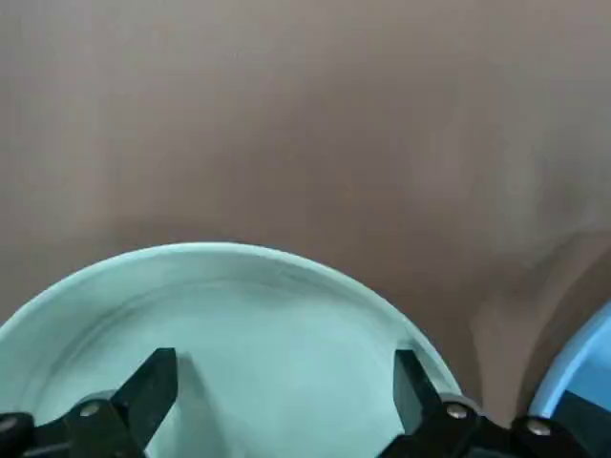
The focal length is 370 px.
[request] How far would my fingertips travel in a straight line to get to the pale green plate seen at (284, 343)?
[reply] 0.8 centimetres
